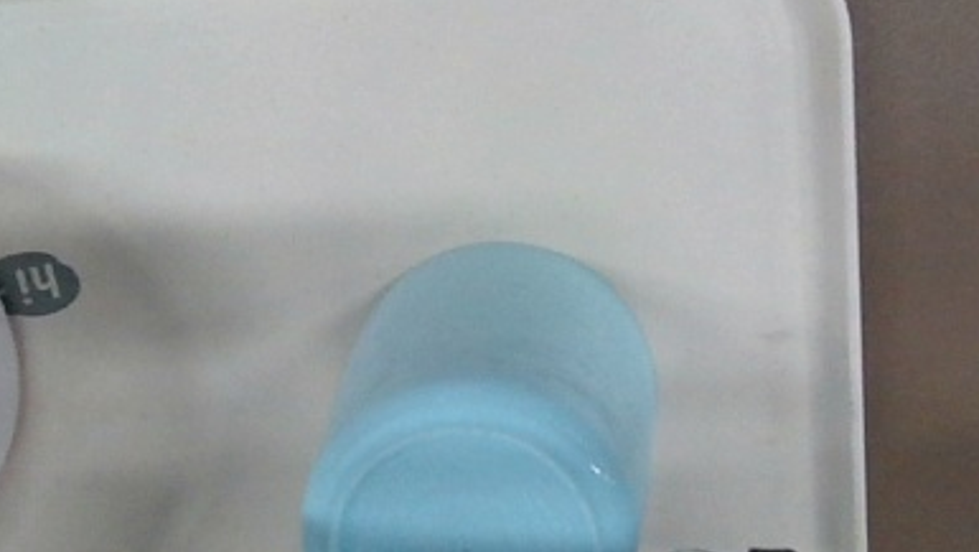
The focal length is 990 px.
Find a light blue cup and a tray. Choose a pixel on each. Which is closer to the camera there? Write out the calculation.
Light blue cup: pixel (476, 492), depth: about 15.5 cm
Tray: pixel (194, 143), depth: about 23.7 cm
Comparison: 15.5 < 23.7
Closer to the camera: light blue cup
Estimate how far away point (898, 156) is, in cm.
23.2
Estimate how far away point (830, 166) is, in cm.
23.0
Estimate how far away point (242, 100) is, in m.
0.23
